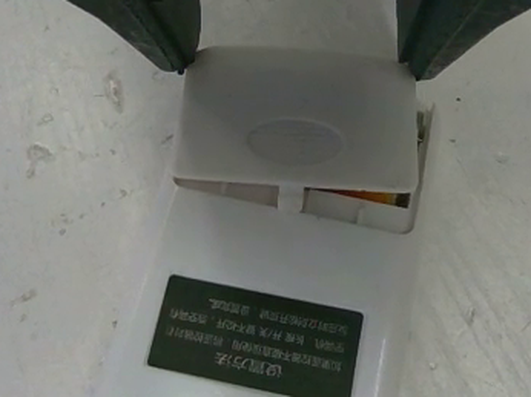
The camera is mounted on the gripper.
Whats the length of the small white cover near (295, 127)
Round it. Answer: about 2 inches
